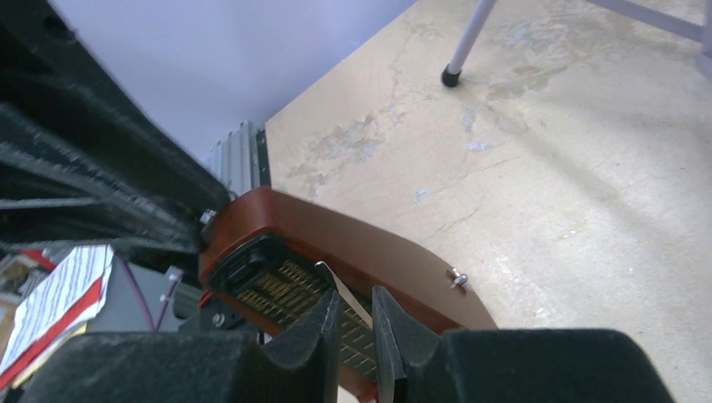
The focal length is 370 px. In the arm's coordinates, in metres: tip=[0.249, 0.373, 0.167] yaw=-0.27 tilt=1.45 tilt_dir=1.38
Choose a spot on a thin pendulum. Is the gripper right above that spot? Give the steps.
Thin pendulum: at (352, 300)
Going straight down, the gripper lands at: (479, 377)
Error right in the picture ≈ -0.010 m
Error up in the picture ≈ 0.005 m
Picture right, in the arm's axes = (cos(yaw), sin(yaw)) = (cos(-0.27), sin(-0.27)) = (0.964, -0.267)
Picture up, in the arm's axes = (-sin(yaw), cos(yaw)) = (0.267, 0.964)
Move = error right × picture right + error up × picture up = -0.010 × (0.964, -0.267) + 0.005 × (0.267, 0.964) = (-0.008, 0.007) m
Target = tip + move = (0.249, 0.373) + (-0.008, 0.007) = (0.241, 0.380) m
Distance to move = √((-0.008)² + 0.007²) = 0.011 m
Lined up (within 0.02 m)? 0.011 < 0.02, so yes
